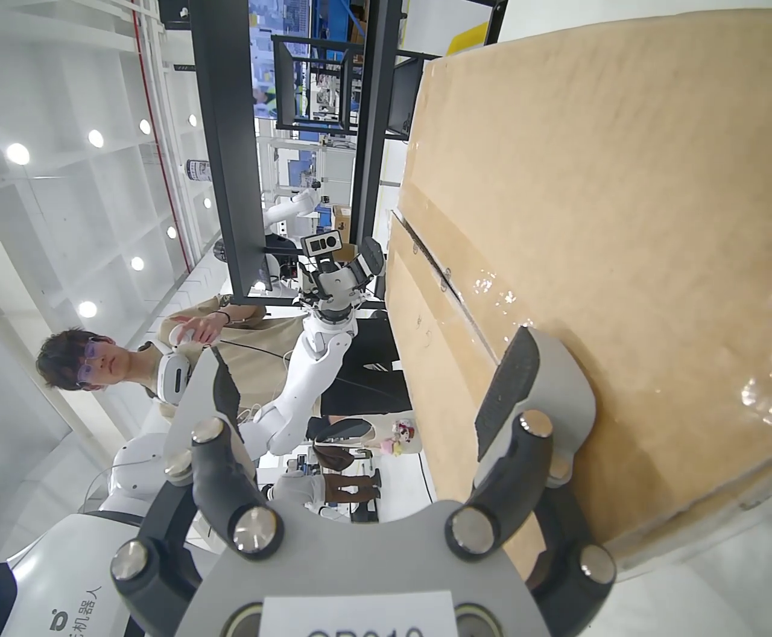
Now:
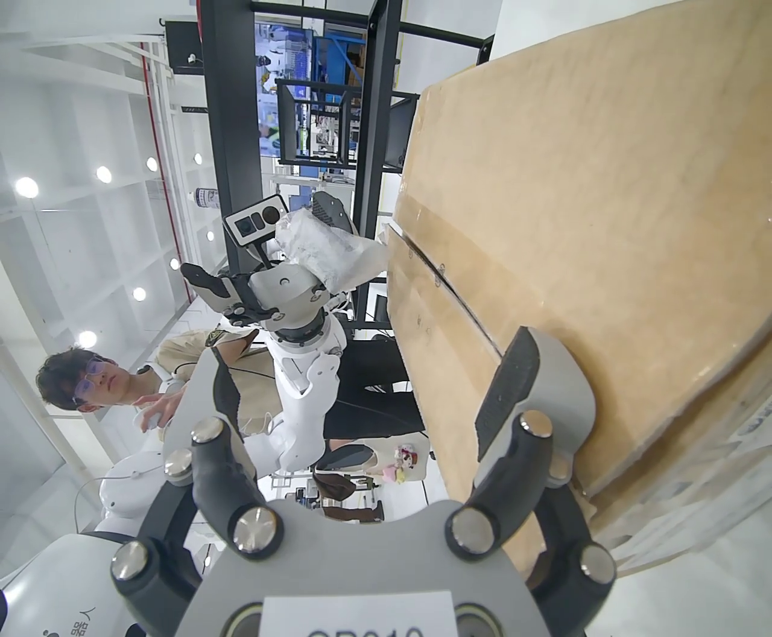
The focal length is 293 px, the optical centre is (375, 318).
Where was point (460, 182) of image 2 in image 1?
[469, 184]
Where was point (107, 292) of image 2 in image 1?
[105, 261]
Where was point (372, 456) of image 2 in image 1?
[370, 429]
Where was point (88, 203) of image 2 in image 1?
[81, 169]
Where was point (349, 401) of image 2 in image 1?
[348, 379]
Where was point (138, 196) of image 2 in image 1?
[132, 161]
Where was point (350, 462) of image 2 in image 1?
[348, 434]
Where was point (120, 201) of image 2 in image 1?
[114, 166]
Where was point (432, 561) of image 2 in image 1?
on the gripper
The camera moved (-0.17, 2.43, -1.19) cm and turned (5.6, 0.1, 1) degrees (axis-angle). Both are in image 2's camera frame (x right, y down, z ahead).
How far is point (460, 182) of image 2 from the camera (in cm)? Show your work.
In image 1: (469, 184)
Lens distortion: small
With the camera's turn undone = (469, 184) rotated by (-5.6, -0.1, -1) degrees = (463, 216)
Shift in y = 216 - 182 = 34 px
Pixels from centre = 216 - 318 = -102 px
Depth = (focal length * move down - pixels from centre * move ahead) / shift = (293 * 2.43 - (-102) * (-1.19)) / 34 = (711.99 - 121.38) / 34 = 590.61 / 34 = 17.4 cm
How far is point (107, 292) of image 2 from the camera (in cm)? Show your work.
In image 1: (105, 261)
Lens distortion: too large to triangulate
Estimated depth ~ 401.5 cm
